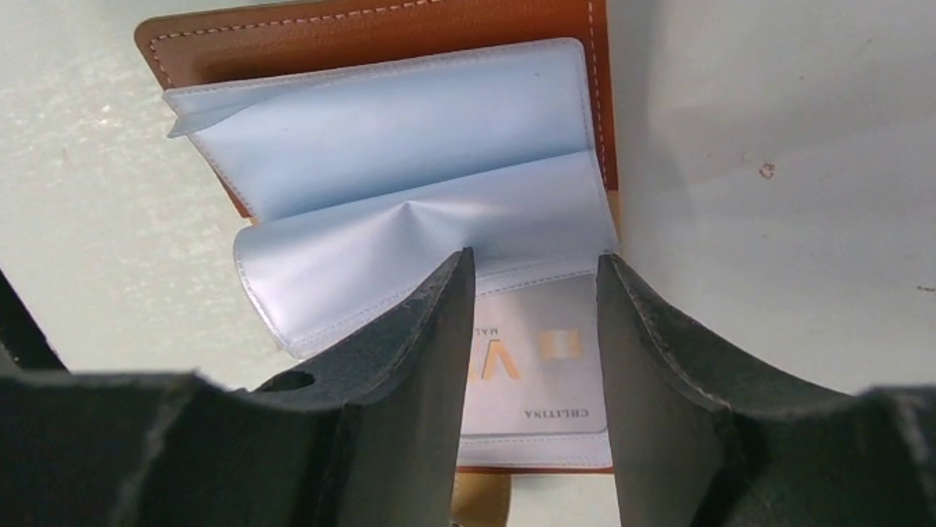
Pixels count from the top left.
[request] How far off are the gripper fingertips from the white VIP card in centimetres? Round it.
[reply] ~4 centimeters.
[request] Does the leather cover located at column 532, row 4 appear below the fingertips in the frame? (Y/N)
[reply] N.
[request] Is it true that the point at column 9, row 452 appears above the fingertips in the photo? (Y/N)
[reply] N.
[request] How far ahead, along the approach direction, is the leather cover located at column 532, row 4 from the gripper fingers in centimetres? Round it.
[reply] ~3 centimeters.
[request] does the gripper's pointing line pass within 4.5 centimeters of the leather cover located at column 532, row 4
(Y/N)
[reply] N.
